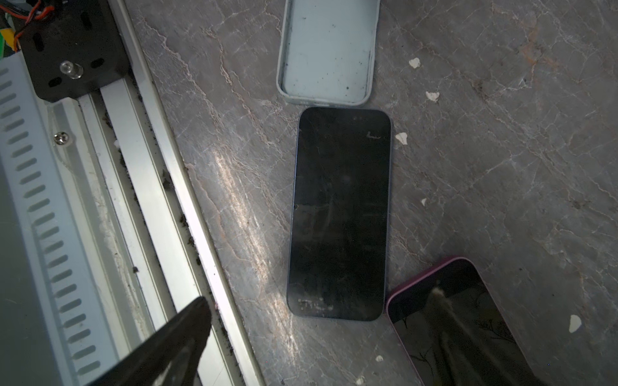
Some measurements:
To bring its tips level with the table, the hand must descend 2.9 in.
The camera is 6.8 in above the table.
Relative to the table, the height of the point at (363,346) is 0.0 in.
